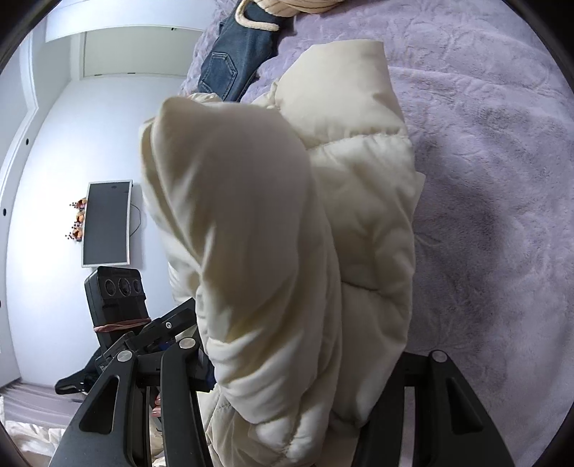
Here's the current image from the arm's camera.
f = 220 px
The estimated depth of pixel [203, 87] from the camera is 40.2 cm.
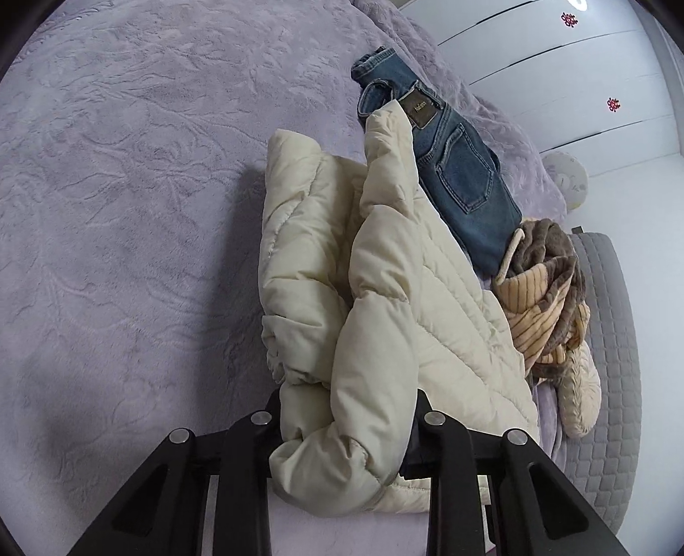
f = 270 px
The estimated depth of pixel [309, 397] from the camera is 7.9 cm.
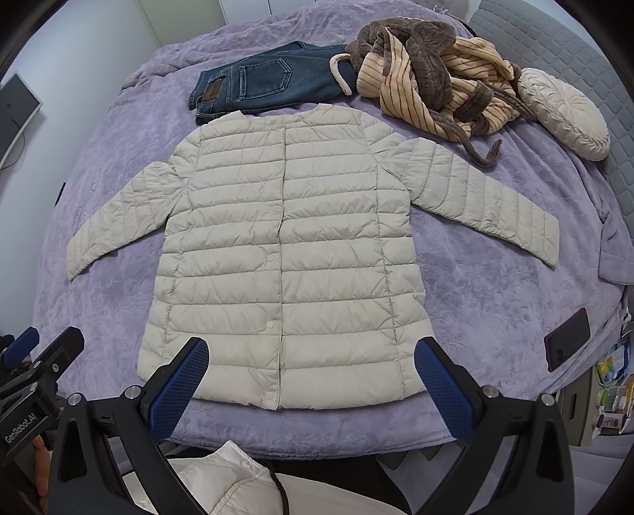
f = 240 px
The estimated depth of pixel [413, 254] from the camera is 32.9 cm.
